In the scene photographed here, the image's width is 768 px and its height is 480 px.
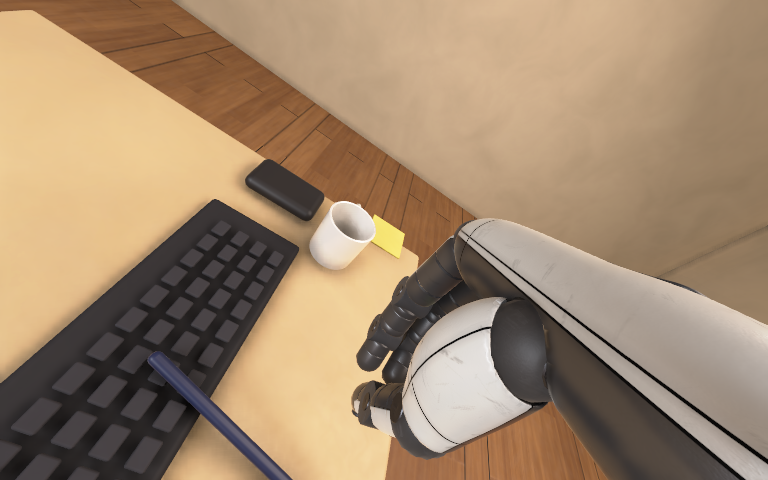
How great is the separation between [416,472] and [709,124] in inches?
109.05

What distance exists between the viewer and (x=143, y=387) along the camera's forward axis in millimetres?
312

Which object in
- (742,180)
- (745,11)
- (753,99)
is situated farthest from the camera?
(742,180)

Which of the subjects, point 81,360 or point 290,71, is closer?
point 81,360

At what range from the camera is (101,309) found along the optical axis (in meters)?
0.330

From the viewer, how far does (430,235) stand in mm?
2222

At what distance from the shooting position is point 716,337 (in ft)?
0.203

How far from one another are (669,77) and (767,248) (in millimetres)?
1592

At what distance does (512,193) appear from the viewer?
261.4 cm

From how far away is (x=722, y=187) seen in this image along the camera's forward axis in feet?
7.441

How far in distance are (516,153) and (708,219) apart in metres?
1.632

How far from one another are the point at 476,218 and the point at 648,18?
5.440 feet

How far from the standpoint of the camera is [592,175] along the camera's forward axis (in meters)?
2.392

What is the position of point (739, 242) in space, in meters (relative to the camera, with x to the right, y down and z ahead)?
(2.874, 0.020, 2.473)

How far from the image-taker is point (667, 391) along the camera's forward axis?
60 mm

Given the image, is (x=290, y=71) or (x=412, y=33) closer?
(x=412, y=33)

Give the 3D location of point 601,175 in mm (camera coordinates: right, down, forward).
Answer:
(1691, -502, 2379)

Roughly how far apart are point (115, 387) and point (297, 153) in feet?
5.908

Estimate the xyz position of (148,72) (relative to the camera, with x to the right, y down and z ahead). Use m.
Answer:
(-1.260, -0.896, 1.637)

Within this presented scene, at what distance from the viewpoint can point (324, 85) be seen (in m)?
2.345

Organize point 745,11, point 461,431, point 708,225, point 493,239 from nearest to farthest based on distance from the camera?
1. point 461,431
2. point 493,239
3. point 745,11
4. point 708,225

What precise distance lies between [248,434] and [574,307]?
396 millimetres
